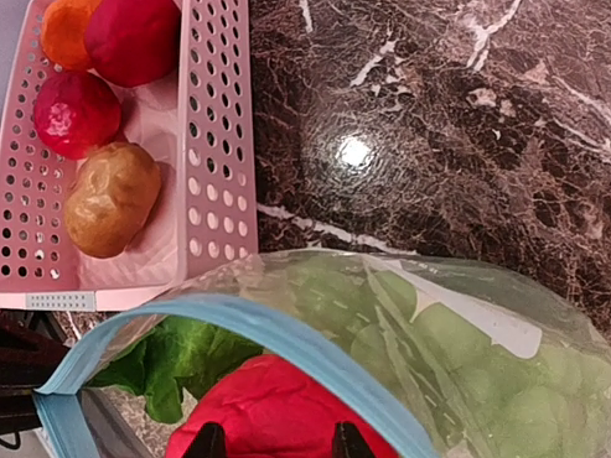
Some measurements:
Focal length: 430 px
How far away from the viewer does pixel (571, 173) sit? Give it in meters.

0.191m

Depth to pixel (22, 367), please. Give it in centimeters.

9.3cm

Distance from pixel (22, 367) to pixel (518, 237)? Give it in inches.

8.5in

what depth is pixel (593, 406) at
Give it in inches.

6.7in

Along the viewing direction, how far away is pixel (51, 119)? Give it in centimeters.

27.1cm

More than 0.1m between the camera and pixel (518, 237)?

yes

